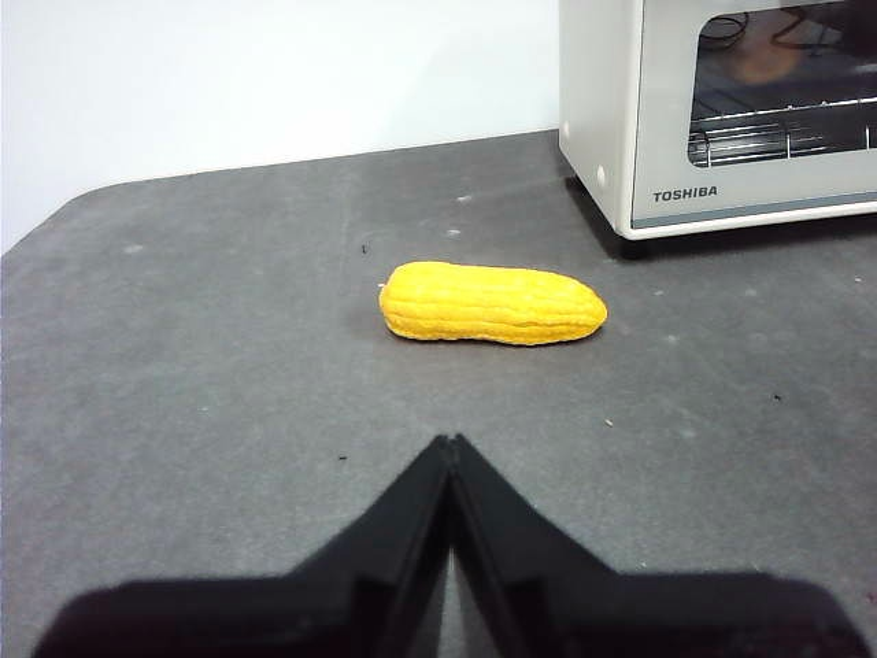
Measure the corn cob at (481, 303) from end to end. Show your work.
Real size ~ 13.7 cm
Edges: (378, 298), (607, 310)
Apparent size = sqrt((607 - 378)**2 + (310 - 298)**2) = 229 px
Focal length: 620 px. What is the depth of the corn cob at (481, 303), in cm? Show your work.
Distance from the camera = focal length * real size / apparent size = 620 * 13.7 / 229 = 37.1 cm
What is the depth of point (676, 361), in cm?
34.5
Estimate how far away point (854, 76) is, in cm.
37.0
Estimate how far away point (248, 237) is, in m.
0.561
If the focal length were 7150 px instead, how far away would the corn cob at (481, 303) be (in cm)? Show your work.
Distance from the camera = focal length * real size / apparent size = 7150 * 13.7 / 229 = 427.8 cm
